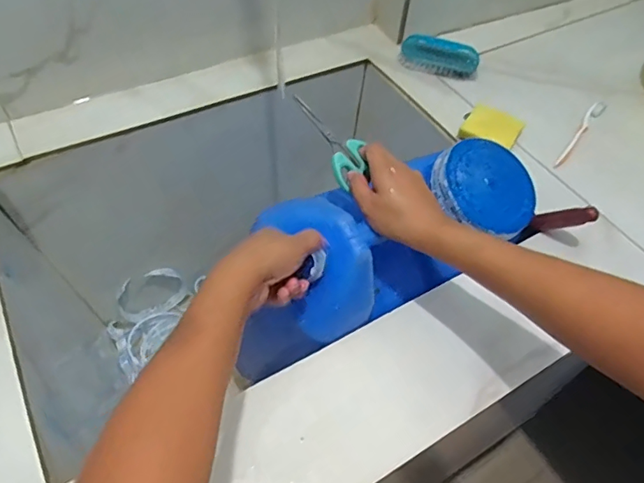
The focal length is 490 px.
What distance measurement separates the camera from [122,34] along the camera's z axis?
2.180ft

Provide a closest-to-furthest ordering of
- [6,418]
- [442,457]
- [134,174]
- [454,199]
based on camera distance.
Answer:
[6,418] → [454,199] → [134,174] → [442,457]

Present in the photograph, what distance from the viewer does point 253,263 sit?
0.369 metres

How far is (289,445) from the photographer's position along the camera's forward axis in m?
0.440

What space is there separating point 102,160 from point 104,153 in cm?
1.3

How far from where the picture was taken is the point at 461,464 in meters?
1.259

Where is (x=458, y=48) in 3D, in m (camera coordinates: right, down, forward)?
(0.209, -0.296, 0.760)

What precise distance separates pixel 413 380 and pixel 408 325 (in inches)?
2.35

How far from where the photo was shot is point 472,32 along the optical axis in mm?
985

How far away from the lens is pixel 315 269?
0.460 metres

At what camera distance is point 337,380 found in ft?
1.593

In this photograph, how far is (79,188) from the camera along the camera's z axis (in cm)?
74.4

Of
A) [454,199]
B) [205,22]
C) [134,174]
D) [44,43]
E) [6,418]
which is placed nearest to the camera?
[6,418]

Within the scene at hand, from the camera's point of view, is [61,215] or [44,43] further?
[61,215]

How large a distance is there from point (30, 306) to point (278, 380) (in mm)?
343

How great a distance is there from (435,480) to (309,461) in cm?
94.9

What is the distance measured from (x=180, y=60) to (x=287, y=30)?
0.171 m

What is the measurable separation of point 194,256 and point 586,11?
2.863 ft

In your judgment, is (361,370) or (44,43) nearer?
(361,370)

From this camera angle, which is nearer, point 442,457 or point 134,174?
point 134,174

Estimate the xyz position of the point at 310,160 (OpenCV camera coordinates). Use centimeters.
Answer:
(-1.9, -13.1, 79.7)

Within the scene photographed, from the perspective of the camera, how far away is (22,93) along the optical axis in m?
0.663

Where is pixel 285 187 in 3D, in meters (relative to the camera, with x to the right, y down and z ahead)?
(-0.062, -0.091, 0.840)
